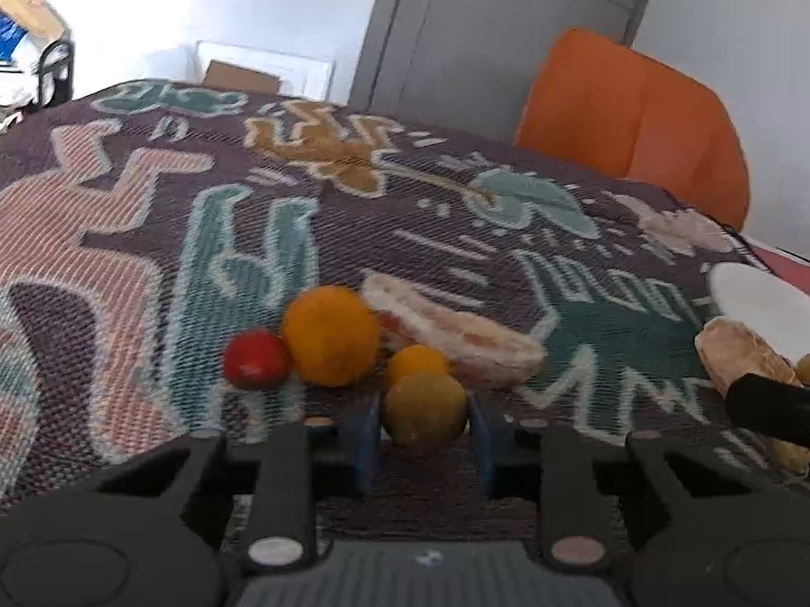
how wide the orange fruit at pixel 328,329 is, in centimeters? 3.3cm
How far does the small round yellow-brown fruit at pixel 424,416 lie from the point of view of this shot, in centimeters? About 13.3cm from the camera.
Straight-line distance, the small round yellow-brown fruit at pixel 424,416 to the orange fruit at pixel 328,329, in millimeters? The distance is about 57mm.
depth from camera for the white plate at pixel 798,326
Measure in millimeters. Maybe 332mm.
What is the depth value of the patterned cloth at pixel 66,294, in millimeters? Roughly 174mm.
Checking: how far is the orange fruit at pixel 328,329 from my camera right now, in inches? I'd say 6.9in.
